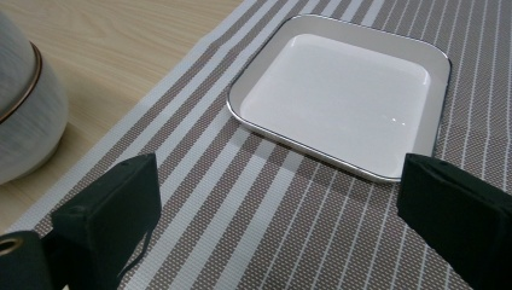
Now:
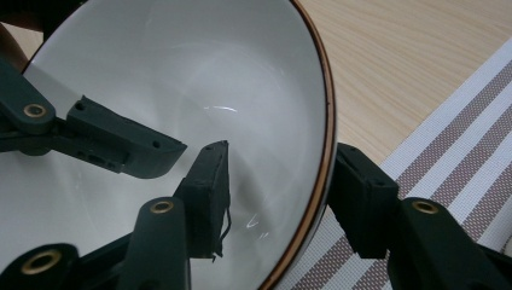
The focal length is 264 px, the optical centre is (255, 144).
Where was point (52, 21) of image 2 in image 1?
moved
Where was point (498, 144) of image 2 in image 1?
[245, 47]
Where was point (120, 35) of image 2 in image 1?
out of view
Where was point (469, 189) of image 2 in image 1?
[222, 78]
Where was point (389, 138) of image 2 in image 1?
[168, 63]
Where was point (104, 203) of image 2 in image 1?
out of view
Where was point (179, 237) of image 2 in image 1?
on the gripper
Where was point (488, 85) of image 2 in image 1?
[244, 13]
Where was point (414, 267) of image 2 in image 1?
on the gripper
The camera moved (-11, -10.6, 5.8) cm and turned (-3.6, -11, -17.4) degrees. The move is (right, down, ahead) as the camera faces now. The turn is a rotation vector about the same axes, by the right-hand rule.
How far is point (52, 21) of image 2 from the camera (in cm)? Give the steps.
In image 1: it moved, so can't triangulate
Depth by eye ≈ 12.1 cm
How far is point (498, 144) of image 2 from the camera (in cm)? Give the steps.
In image 1: (245, 47)
Lens distortion: small
With the camera's turn undone = (245, 47) rotated by (3.6, 11, 17.4) degrees = (329, 35)
Shift in x = 329 − 498 = -169 px
Pixels from centre = 329 − 255 = 74 px
Depth = (focal length × move right − pixels from centre × move ahead) ÷ shift = (264 × (-11) − 74 × 5.8) ÷ (-169) = (-2904 − 429.2) ÷ (-169) = -3333.2 ÷ (-169) = 19.7 cm
